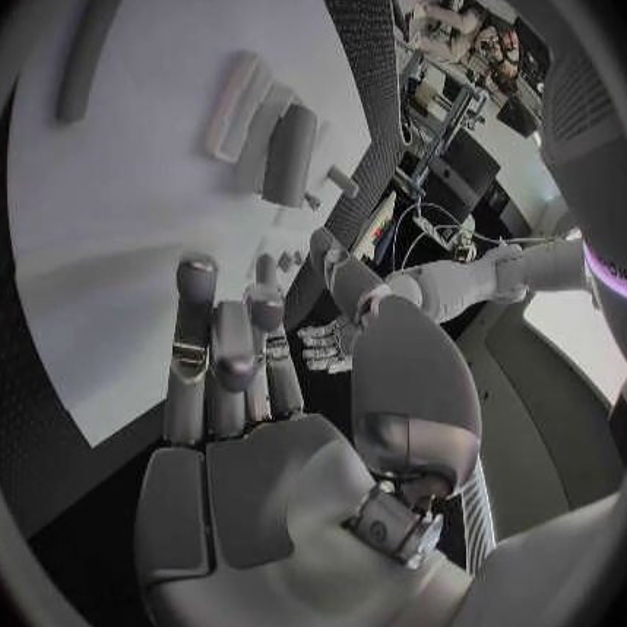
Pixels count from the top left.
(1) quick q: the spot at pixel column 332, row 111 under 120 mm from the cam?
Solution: nope
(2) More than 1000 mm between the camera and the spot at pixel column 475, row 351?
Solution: yep
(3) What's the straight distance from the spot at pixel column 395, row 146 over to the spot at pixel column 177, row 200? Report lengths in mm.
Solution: 498 mm
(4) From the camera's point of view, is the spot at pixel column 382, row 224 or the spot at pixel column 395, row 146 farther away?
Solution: the spot at pixel column 382, row 224
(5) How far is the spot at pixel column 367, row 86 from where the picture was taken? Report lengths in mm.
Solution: 179 mm
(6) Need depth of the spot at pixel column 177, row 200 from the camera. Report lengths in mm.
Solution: 101 mm
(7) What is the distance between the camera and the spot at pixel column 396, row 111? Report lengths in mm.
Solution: 287 mm
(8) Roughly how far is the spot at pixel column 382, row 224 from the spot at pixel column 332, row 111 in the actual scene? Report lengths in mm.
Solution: 1438 mm
